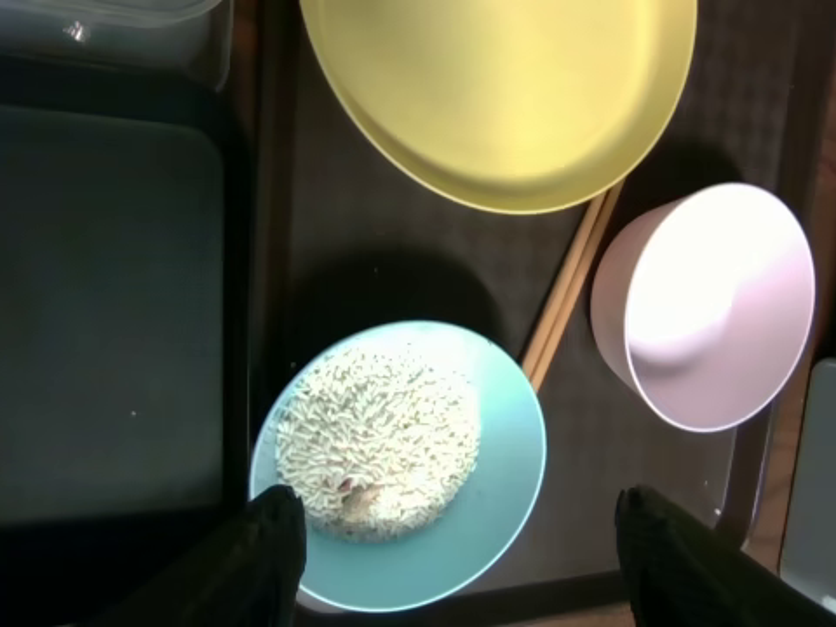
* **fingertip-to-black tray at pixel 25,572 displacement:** 16.8 cm to the left; 11.4 cm down; 8.1 cm forward.
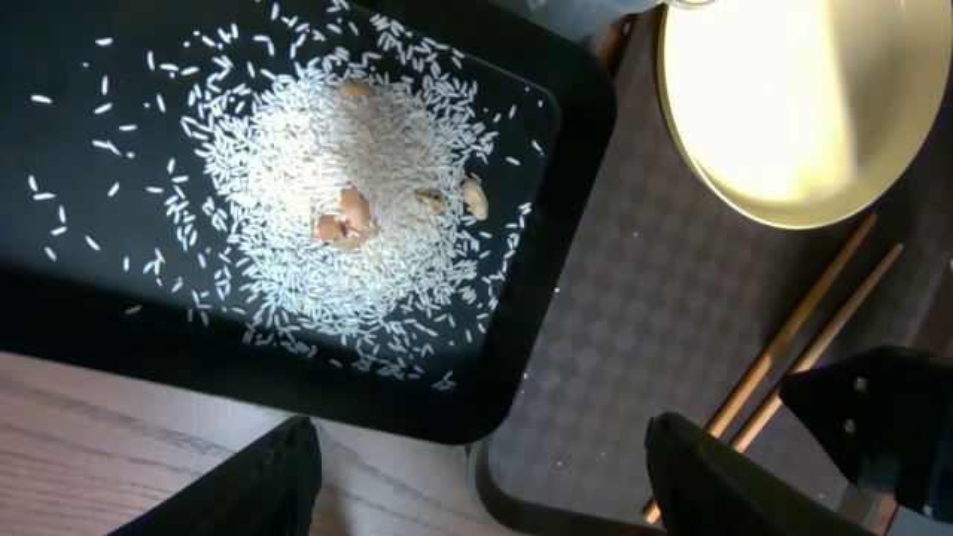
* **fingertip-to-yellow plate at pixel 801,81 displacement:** 18.6 cm to the right; 4.8 cm up; 22.5 cm forward.
